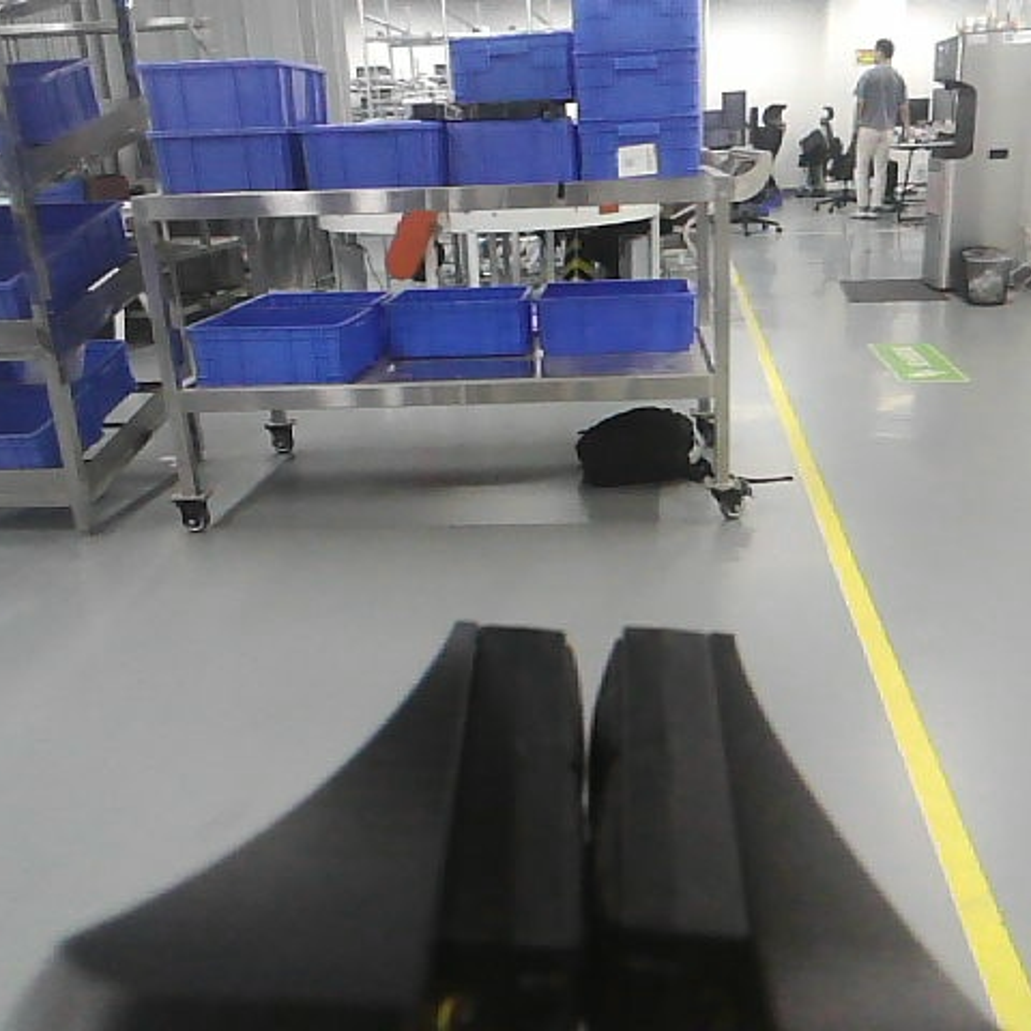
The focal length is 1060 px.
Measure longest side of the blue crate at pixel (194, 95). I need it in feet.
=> 1.4 feet
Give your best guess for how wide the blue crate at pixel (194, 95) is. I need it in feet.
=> 0.5 feet
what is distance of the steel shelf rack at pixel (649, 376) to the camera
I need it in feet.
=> 8.6 feet
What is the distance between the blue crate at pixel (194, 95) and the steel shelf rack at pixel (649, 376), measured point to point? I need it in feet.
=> 4.1 feet
